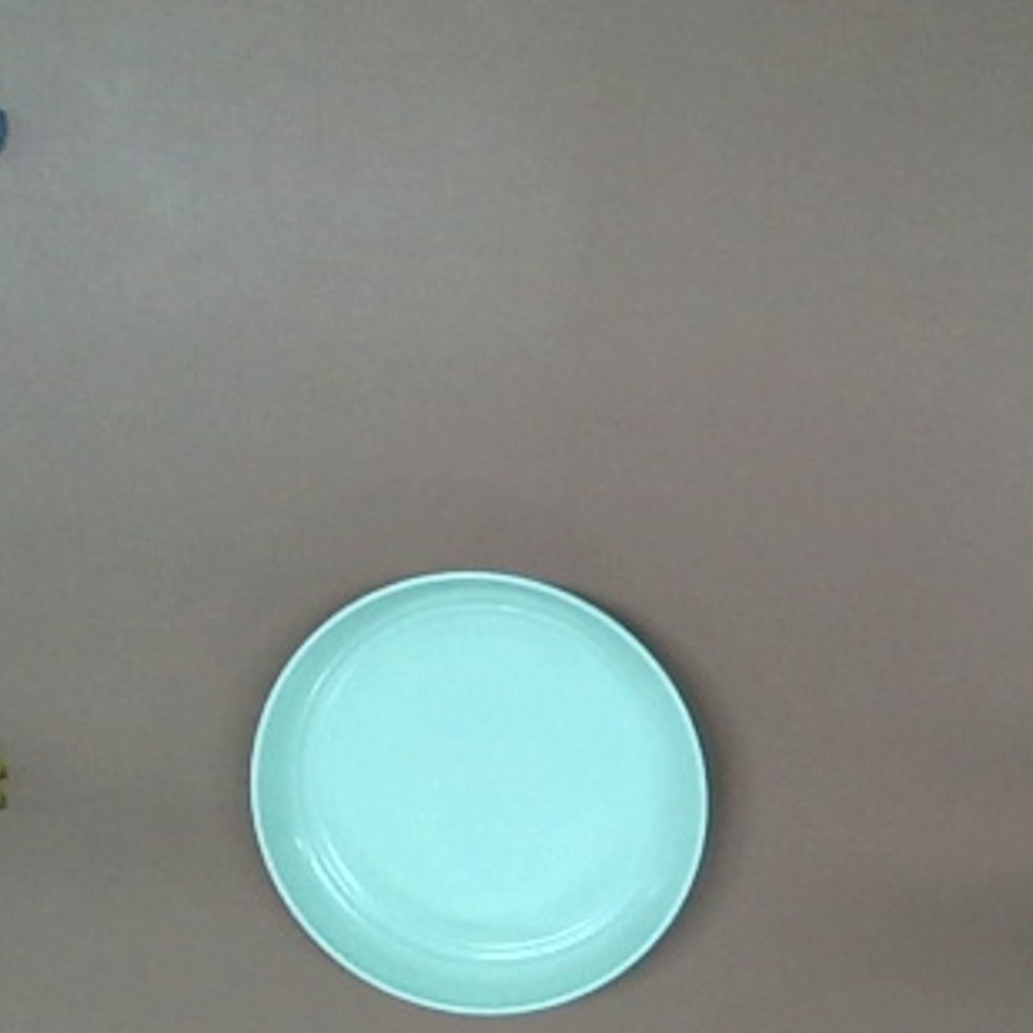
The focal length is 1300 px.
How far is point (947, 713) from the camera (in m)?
0.570
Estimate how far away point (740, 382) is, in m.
0.547
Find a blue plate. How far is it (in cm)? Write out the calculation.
Position in the image: (483, 777)
Endpoints: (252, 792), (707, 792)
Size in the image = 707 − 252 = 455 px
Physical size ≈ 19.9 cm
Depth = focal length × physical size ÷ size in the image = 1300 × 19.9 ÷ 455 = 56.9 cm
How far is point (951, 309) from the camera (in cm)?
53.8
